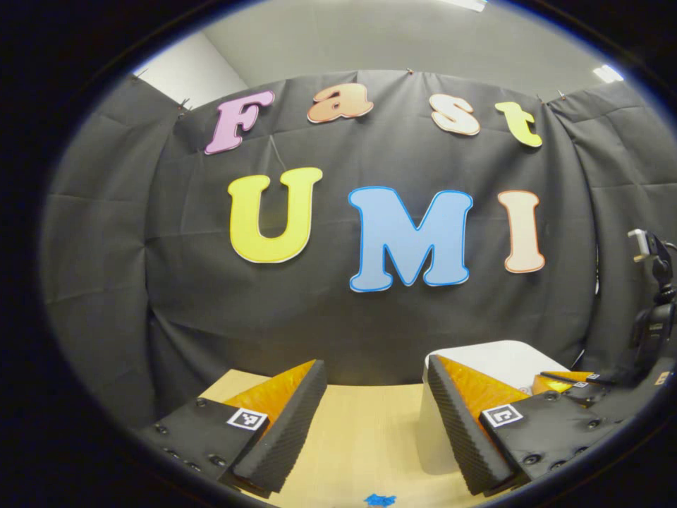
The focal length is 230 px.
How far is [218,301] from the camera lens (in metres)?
0.628

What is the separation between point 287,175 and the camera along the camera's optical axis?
22.95 inches

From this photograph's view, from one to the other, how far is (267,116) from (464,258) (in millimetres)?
791

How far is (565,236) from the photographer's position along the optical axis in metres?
0.387

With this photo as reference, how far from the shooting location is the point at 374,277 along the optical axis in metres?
0.531

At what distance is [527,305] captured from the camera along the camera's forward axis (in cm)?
44.0

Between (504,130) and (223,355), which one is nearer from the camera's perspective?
(504,130)

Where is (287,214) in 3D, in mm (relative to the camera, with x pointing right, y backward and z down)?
(-137, -579, -119)

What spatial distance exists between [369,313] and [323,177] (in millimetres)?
424

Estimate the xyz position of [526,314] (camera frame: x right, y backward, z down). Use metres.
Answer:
(0.509, -0.439, 0.189)

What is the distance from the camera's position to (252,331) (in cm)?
61.4

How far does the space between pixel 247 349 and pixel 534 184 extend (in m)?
1.048

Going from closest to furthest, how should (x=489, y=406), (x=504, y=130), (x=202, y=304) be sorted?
(x=489, y=406) → (x=504, y=130) → (x=202, y=304)

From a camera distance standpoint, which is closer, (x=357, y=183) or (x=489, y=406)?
(x=489, y=406)

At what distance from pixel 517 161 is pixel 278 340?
35.83 inches

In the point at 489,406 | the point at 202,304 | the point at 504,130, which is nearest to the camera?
the point at 489,406

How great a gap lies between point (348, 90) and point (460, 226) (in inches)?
22.87

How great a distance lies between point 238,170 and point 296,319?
0.539 metres

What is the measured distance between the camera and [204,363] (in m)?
0.675

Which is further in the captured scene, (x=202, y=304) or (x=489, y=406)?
(x=202, y=304)

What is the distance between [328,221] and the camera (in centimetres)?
56.9

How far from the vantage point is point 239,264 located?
61.0 cm

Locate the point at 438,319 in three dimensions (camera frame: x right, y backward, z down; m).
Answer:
(0.257, -0.526, 0.196)
